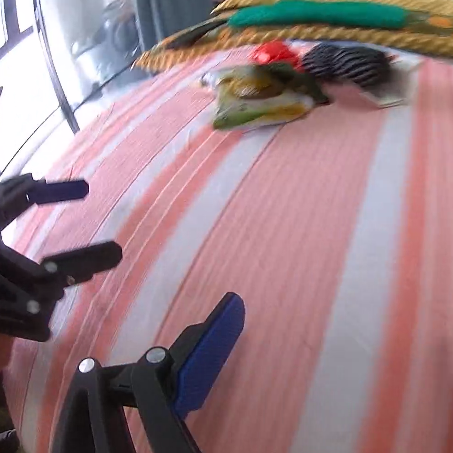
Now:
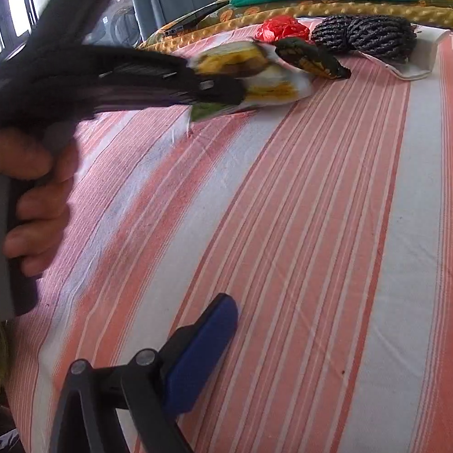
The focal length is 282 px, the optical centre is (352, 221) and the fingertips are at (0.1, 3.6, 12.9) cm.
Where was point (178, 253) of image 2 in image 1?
[175, 253]
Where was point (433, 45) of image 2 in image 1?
[409, 75]
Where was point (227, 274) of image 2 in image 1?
[222, 275]
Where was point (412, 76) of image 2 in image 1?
[387, 103]
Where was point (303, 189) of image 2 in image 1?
[289, 200]
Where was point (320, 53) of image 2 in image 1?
[307, 79]
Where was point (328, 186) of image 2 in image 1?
[308, 198]
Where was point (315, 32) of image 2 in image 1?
[303, 60]
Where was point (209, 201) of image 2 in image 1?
[204, 207]
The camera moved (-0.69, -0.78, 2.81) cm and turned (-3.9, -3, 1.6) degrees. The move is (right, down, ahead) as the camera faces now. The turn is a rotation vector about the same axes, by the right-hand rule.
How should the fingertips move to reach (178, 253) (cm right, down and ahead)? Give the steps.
Match in image 1: (175, 253)
Lens distortion: too large to triangulate
Depth: about 12.7 cm
Right of the camera: about -9.1 cm
Down from the camera: about 1.7 cm
From the fingertips = (right, down, depth) - fingertips = (-9.1, 1.7, 12.7) - (0.1, 3.6, 12.9) = (-9.2, -1.9, -0.2) cm
Would closing now pinch that exact spot? no
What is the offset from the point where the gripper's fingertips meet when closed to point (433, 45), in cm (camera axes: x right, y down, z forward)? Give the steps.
Match in image 1: (409, 75)
Lens distortion: too large to triangulate
Depth: about 20.4 cm
Right of the camera: about 7.1 cm
Down from the camera: about -15.3 cm
From the fingertips = (right, down, depth) - fingertips = (7.1, -15.3, 20.4) - (0.1, 3.6, 12.9) = (7.0, -18.9, 7.5) cm
Would closing now pinch that exact spot? no
